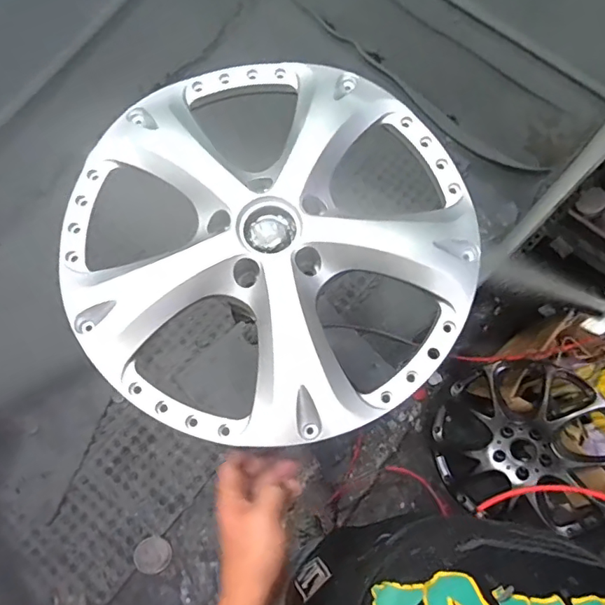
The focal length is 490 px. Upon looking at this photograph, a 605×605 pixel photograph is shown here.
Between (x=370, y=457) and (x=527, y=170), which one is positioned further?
(x=527, y=170)

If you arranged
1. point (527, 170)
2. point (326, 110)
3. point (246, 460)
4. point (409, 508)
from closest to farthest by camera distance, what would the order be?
point (246, 460), point (326, 110), point (409, 508), point (527, 170)

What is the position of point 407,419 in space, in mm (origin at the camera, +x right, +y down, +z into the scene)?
(320, 358, 1465)

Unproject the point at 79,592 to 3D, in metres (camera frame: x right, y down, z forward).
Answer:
(-0.617, 0.803, 1.314)

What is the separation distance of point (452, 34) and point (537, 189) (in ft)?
1.86

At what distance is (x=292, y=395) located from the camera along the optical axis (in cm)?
47.9

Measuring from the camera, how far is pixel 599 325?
255mm

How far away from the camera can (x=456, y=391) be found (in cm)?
138.8

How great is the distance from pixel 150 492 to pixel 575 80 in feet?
5.30

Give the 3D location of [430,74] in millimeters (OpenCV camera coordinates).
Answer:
(435, -771, 1709)

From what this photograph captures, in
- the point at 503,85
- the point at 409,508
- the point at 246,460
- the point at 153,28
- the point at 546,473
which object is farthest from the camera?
the point at 153,28

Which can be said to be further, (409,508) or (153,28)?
(153,28)

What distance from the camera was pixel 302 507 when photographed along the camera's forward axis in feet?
4.50

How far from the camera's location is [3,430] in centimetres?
145.9

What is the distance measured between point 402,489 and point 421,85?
4.488ft

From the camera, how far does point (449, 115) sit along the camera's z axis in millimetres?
1769

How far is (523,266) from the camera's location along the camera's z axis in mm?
1563

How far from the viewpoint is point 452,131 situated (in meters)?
1.80

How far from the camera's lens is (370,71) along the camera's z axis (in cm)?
182.2

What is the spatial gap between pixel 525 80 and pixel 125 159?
129.3 cm

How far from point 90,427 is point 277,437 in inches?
48.05

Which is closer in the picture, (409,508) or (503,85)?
(409,508)

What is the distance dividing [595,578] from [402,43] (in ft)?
5.84
